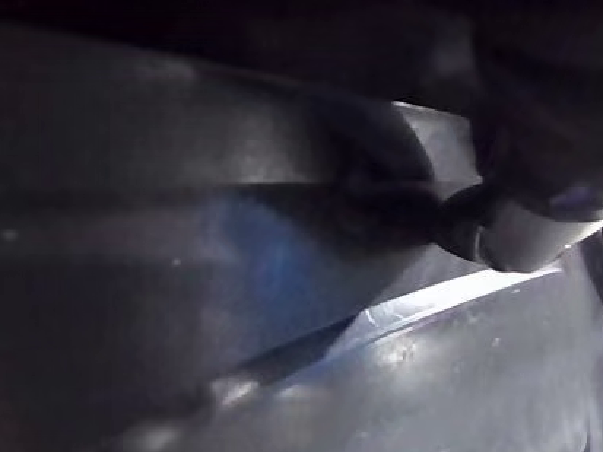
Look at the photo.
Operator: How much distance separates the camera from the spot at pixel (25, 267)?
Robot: In camera coordinates, the spot at pixel (25, 267) has a depth of 6.9 cm.
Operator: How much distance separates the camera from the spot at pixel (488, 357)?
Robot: In camera coordinates, the spot at pixel (488, 357) has a depth of 13.7 cm.
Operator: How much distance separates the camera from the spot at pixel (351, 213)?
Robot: In camera coordinates, the spot at pixel (351, 213) has a depth of 10.7 cm.
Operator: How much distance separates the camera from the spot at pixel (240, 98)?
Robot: In camera coordinates, the spot at pixel (240, 98) has a depth of 8.8 cm.
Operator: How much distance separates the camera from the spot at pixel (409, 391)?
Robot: In camera coordinates, the spot at pixel (409, 391) has a depth of 11.5 cm.
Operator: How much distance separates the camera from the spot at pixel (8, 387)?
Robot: In camera coordinates, the spot at pixel (8, 387) has a depth of 6.5 cm.
